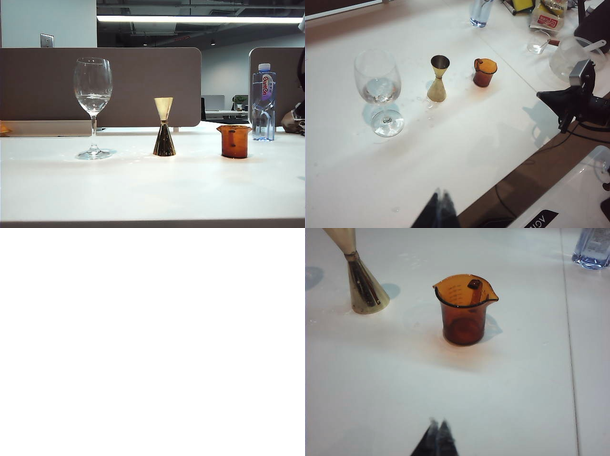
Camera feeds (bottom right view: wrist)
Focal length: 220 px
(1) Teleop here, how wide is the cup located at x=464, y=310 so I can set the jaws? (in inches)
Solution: 2.1
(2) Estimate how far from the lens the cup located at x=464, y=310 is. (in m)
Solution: 0.212
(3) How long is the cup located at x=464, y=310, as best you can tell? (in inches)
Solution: 3.1
